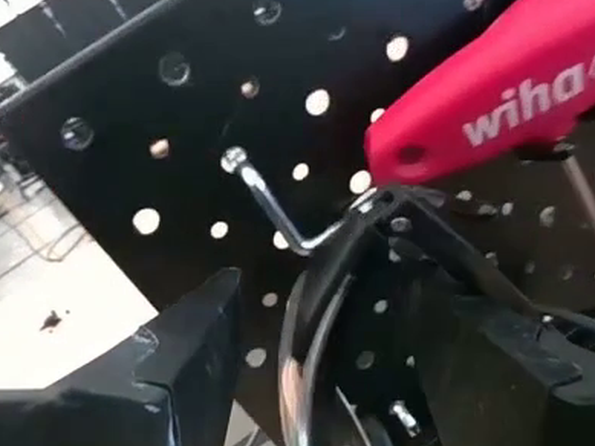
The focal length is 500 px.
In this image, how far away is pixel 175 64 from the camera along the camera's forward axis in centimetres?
11.2

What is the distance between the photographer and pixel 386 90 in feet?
0.418

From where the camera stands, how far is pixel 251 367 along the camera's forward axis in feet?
0.450

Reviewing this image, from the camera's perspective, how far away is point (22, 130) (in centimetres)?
10.3

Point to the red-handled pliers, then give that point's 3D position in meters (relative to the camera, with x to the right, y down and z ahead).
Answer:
(555, 58), at (0.053, -0.034, 0.102)

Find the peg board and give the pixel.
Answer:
(248, 34)

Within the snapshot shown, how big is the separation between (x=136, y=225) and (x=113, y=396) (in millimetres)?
70

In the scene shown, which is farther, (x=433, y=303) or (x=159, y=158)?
(x=159, y=158)

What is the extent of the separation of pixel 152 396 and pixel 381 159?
0.078 metres

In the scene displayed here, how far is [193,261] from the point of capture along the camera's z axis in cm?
12.5

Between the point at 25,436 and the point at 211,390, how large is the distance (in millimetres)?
45

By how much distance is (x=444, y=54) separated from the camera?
0.130m

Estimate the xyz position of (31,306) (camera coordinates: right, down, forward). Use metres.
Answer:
(-0.717, 0.224, 1.312)

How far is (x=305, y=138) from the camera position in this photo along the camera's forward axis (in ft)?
0.409

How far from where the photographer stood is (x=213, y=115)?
0.387 feet

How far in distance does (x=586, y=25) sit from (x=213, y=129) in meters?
0.082

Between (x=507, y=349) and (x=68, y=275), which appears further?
(x=68, y=275)

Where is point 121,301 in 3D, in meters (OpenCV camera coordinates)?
(-0.383, 0.171, 1.070)
